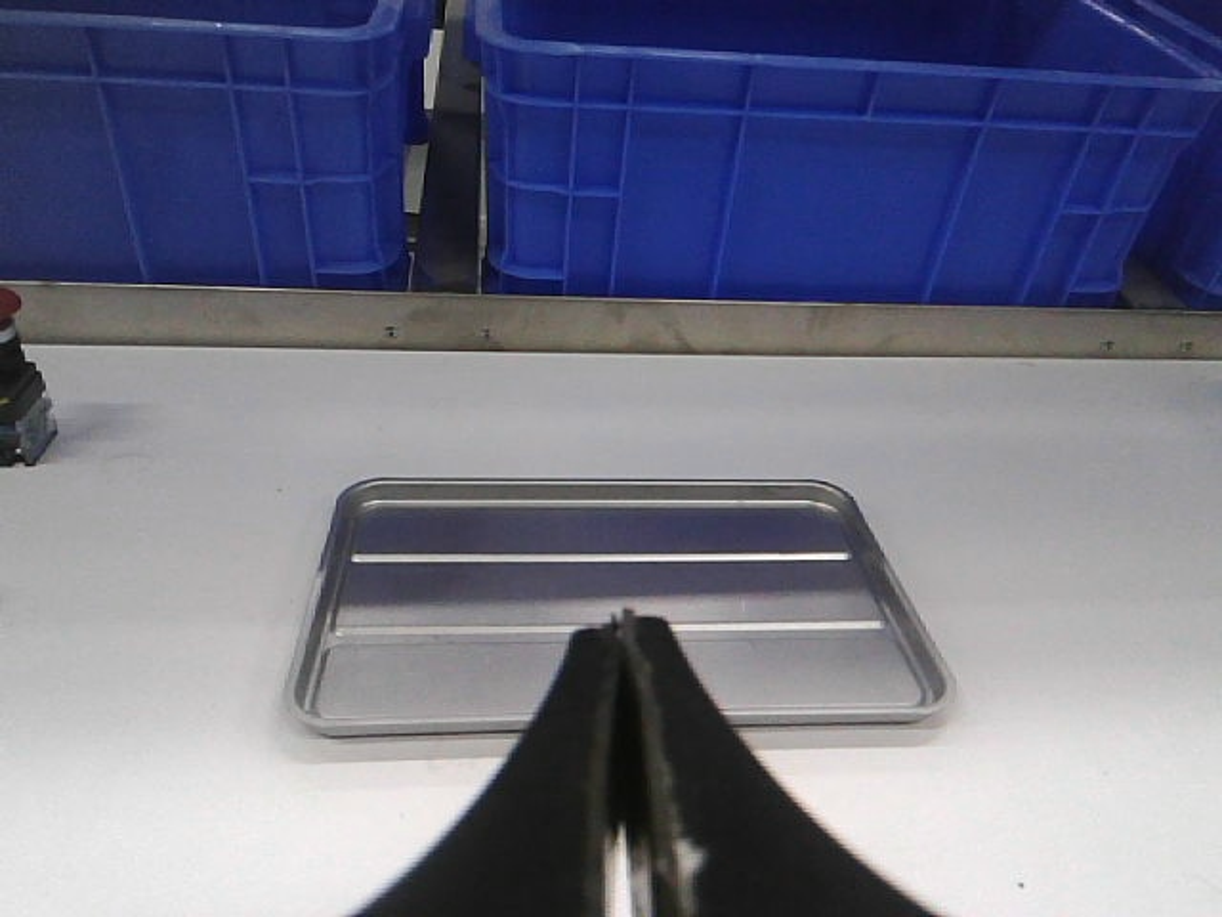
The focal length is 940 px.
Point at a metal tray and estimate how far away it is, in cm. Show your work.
Location: (455, 583)
Opposite edges: (312, 607), (911, 607)
Size in the image = 911 - 312 = 599 px
True size ~ 24.2 cm
Distance = focal length * true size / size in the image = 940 * 24.2 / 599 = 38.0 cm
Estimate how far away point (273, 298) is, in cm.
55.5
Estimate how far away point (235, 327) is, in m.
0.563
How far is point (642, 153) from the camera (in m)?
0.528
